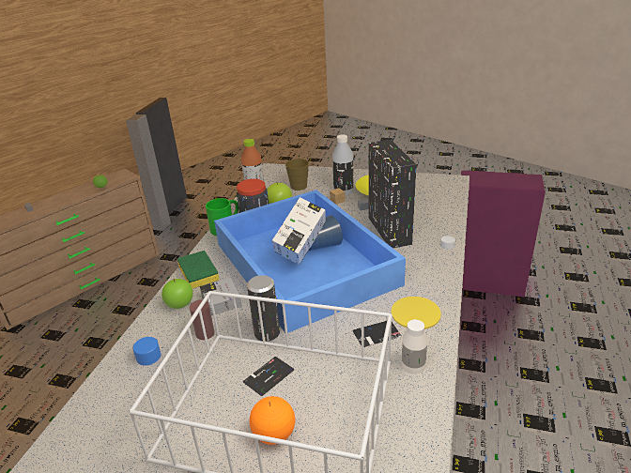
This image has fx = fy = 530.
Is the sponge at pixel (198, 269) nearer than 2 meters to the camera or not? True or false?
true
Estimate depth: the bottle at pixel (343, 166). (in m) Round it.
1.5 meters
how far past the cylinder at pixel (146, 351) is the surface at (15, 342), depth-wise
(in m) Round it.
1.4 meters
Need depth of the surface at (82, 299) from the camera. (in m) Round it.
2.7 meters
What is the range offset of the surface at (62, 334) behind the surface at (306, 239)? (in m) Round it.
1.3 meters
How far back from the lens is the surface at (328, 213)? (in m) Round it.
1.4 meters
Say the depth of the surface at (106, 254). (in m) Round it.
2.8 meters
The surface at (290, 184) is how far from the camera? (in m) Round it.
1.6 meters
